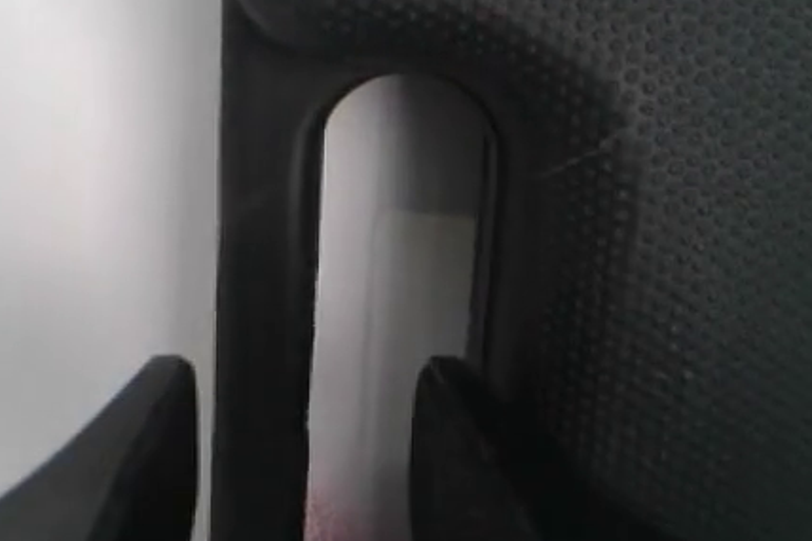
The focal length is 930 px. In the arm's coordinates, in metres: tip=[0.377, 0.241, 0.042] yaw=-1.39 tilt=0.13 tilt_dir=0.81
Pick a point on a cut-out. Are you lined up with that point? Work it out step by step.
Cut-out: at (399, 272)
Where the gripper would land: (306, 451)
Gap right in the image ≈ 0.014 m
Gap up in the image ≈ 0.012 m
Image right, in the arm's axes = (cos(yaw), sin(yaw)) = (cos(-1.39), sin(-1.39)) = (0.180, -0.984)
Image up, in the arm's axes = (-sin(yaw), cos(yaw)) = (0.984, 0.180)
Move = gap right × image right + gap up × image up = 0.014 × (0.180, -0.984) + 0.012 × (0.984, 0.180) = (0.014, -0.012) m
New position = tip + move = (0.377, 0.241) + (0.014, -0.012) = (0.391, 0.229) m
Length of the move = √(0.014² + (-0.012)²) = 0.018 m
Lined up (within 0.02 m)? 0.018 < 0.02, so yes
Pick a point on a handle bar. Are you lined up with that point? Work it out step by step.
Handle bar: at (260, 289)
Where the gripper would land: (306, 451)
Gap right in the image ≈ -0.007 m
Gap up in the image ≈ 0.024 m
Image right, in the arm's axes = (cos(yaw), sin(yaw)) = (cos(-1.39), sin(-1.39)) = (0.180, -0.984)
Image up, in the arm's axes = (-sin(yaw), cos(yaw)) = (0.984, 0.180)
Move = gap right × image right + gap up × image up = -0.007 × (0.180, -0.984) + 0.024 × (0.984, 0.180) = (0.022, 0.011) m
New position = tip + move = (0.377, 0.241) + (0.022, 0.011) = (0.399, 0.252) m
Length of the move = √(0.022² + 0.011²) = 0.025 m
Lined up (within 0.02 m)? 0.025 ≥ 0.02, so no
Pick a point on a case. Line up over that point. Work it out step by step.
Case: at (693, 44)
Where the gripper would land: (306, 451)
Gap right in the image ≈ 0.041 m
Gap up in the image ≈ 0.056 m
Image right, in the arm's axes = (cos(yaw), sin(yaw)) = (cos(-1.39), sin(-1.39)) = (0.180, -0.984)
Image up, in the arm's axes = (-sin(yaw), cos(yaw)) = (0.984, 0.180)
Move = gap right × image right + gap up × image up = 0.041 × (0.180, -0.984) + 0.056 × (0.984, 0.180) = (0.062, -0.030) m
New position = tip + move = (0.377, 0.241) + (0.062, -0.030) = (0.439, 0.211) m
Length of the move = √(0.062² + (-0.030)²) = 0.069 m
Lined up to begin with (within 0.02 m)? 0.069 ≥ 0.02, so no
